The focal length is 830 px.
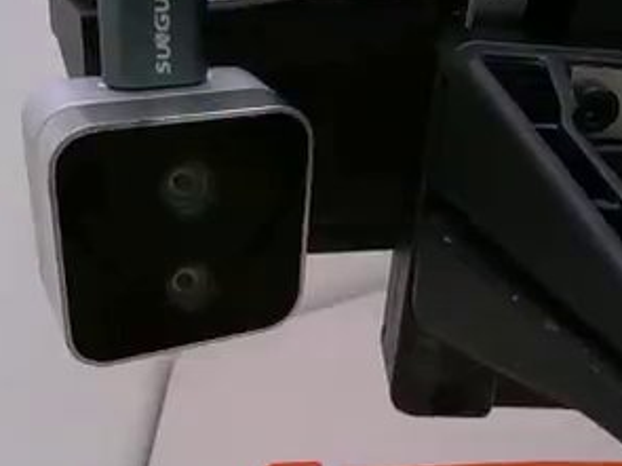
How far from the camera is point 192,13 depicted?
12.1 cm

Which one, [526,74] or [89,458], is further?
[89,458]

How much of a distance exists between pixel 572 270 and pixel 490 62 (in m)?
0.035

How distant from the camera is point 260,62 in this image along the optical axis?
0.138 m

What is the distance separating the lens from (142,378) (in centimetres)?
92.6

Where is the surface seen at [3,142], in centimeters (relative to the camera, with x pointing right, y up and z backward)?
(-30.0, 8.8, -81.3)

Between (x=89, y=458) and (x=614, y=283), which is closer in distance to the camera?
(x=614, y=283)

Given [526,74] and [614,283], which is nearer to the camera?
[614,283]

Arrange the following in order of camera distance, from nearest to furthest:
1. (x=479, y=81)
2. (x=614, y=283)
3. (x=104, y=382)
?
(x=614, y=283) → (x=479, y=81) → (x=104, y=382)

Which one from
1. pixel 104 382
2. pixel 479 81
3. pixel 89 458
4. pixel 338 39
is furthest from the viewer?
pixel 104 382

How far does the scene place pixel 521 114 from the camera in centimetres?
11.0

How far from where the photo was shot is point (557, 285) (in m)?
0.103

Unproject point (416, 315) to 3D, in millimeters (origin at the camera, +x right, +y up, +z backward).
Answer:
(18, -14, -137)

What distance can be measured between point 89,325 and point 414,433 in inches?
25.75

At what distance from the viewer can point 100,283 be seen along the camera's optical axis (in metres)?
0.125

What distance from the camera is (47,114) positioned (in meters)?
0.117

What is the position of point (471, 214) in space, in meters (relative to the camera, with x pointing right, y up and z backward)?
(0.023, 0.003, -0.120)

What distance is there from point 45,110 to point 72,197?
13 millimetres

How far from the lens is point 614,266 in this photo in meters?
0.094

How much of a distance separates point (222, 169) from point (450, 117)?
34 mm

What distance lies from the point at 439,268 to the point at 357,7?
0.153 ft

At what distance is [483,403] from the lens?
15.5 centimetres
